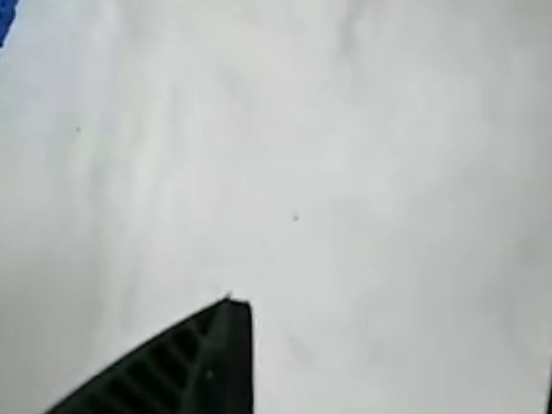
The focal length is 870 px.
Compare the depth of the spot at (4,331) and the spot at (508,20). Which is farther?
the spot at (4,331)
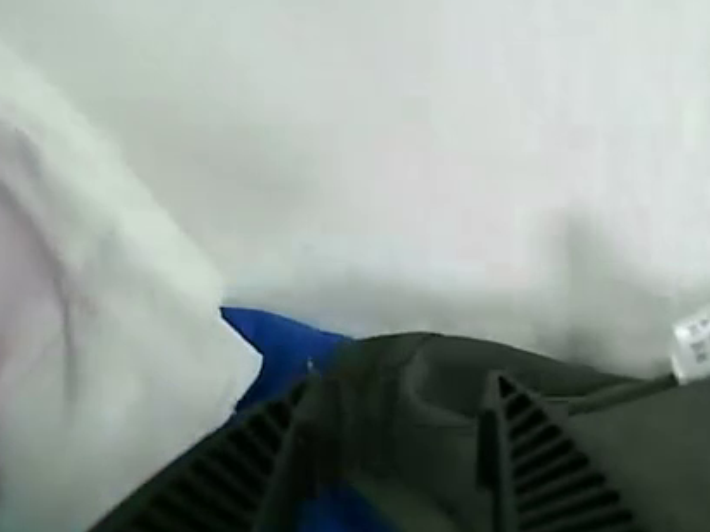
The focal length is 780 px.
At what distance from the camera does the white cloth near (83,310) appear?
17.3 cm
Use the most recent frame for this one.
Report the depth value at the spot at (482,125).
17.8 cm
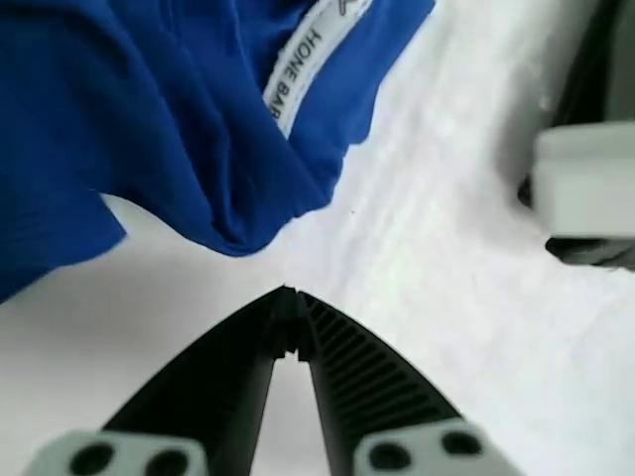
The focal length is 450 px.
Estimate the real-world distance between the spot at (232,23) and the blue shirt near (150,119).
3.0 cm
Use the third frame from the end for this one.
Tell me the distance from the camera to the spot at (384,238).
21.0 cm
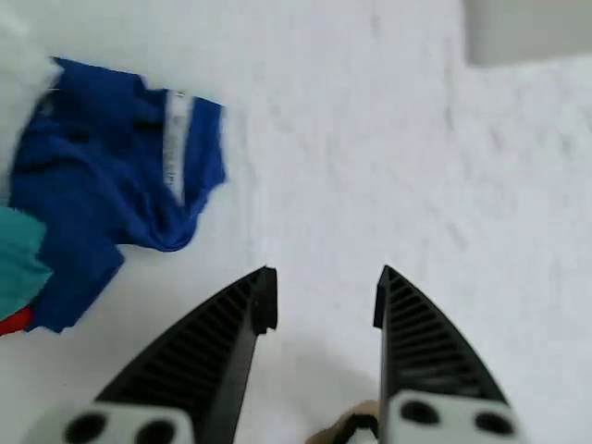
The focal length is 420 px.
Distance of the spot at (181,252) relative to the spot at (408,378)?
19.6 cm
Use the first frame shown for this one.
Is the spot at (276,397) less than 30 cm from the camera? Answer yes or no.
yes
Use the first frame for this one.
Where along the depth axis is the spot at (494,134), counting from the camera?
19.9 cm
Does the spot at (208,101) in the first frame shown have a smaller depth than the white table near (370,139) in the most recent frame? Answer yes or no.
yes
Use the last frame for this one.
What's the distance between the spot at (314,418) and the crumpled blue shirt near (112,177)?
19.5 cm
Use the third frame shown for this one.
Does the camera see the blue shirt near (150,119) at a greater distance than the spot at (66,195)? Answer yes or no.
no
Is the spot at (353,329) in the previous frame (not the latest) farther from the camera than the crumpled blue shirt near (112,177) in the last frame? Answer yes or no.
no
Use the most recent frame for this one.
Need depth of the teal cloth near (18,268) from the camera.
22.1 cm
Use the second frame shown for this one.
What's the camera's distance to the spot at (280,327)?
18.6 cm
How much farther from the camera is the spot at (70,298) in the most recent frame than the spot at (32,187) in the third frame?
13.5 cm
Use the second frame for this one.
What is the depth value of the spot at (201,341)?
16.5 cm
